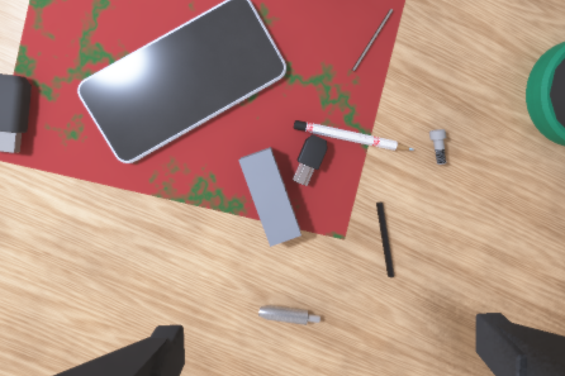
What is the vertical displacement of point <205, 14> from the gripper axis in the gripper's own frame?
That's 0.140 m up, gripper frame.
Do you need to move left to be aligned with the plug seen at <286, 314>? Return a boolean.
True
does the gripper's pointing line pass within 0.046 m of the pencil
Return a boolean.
False
